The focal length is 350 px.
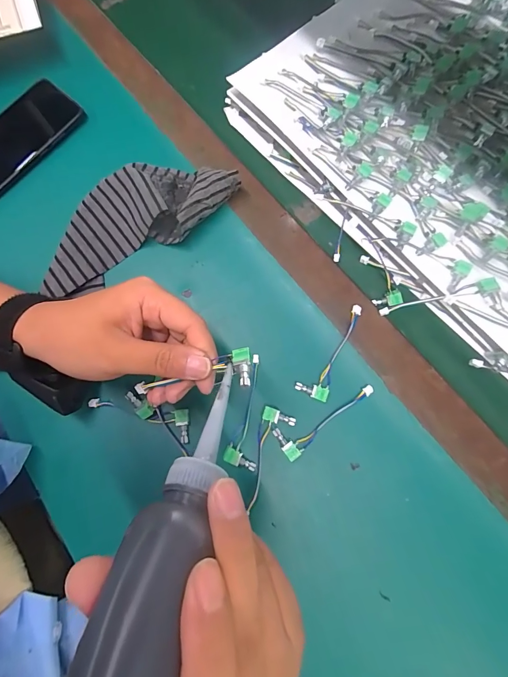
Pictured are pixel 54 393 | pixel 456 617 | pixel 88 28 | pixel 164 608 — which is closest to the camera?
pixel 164 608

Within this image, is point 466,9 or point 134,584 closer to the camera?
point 134,584

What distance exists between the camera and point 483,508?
313 mm

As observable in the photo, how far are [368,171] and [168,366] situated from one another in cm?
25.5

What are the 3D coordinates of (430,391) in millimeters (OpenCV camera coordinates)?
(152, 42, 331)

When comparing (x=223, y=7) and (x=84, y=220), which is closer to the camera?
(x=84, y=220)

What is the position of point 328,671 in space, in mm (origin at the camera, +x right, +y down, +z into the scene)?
(56, 264, 320)

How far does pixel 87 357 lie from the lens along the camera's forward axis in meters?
0.22

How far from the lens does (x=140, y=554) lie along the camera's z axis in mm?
151

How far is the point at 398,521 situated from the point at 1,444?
0.32 meters

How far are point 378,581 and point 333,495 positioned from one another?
6.7 centimetres

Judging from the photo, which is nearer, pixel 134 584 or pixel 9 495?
pixel 134 584

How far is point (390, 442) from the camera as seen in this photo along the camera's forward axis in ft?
1.05

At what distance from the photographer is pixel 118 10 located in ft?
1.38

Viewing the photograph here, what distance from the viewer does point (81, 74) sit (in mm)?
373

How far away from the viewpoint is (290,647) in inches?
6.78

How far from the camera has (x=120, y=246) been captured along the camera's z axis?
13.68 inches

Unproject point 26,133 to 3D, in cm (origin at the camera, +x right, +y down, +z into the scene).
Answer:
(-26.8, -24.2, 36.7)

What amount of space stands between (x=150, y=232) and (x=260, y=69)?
208 mm

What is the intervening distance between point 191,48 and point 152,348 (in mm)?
465

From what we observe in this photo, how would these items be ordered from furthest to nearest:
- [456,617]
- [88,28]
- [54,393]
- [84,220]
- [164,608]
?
[88,28], [84,220], [456,617], [54,393], [164,608]

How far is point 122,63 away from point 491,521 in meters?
0.60

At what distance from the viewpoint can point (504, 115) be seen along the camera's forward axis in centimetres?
33.5
